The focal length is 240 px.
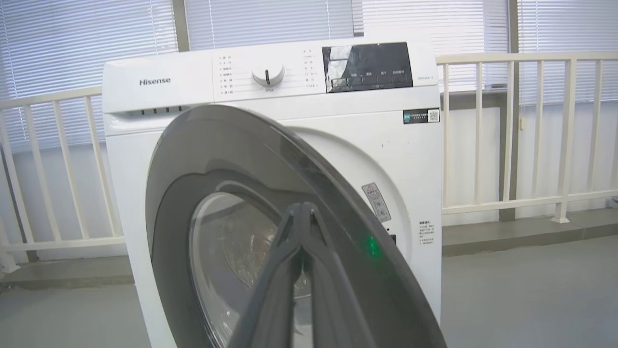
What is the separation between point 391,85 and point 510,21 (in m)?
1.373

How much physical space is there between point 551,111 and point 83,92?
2412mm

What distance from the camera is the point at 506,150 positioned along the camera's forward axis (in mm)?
1307

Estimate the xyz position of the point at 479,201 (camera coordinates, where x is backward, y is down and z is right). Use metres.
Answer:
(-1.323, 0.178, 0.966)

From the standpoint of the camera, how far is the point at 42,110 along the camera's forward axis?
1.129 m

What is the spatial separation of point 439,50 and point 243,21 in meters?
1.008

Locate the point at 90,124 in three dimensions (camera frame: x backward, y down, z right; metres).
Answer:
(-1.086, -0.214, -1.021)

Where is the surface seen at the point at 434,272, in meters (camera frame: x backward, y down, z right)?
(-0.448, 0.195, 0.241)

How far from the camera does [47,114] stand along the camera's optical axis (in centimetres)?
113.4

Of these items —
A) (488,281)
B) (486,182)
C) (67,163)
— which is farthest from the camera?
(486,182)

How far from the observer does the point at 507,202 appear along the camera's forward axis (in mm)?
1317

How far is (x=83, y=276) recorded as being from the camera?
1.167 m

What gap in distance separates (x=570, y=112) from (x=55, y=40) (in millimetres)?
2708

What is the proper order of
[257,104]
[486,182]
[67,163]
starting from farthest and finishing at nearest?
[486,182] > [67,163] > [257,104]

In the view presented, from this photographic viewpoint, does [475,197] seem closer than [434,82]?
No

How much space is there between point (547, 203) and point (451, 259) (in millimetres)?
713

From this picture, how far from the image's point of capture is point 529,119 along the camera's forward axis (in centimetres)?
128.9

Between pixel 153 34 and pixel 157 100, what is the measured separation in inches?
40.03

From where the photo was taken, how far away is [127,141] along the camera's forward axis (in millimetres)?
409

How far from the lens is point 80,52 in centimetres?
111.7

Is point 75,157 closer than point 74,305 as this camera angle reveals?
No

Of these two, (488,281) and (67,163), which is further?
(67,163)

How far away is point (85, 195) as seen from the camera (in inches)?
48.21
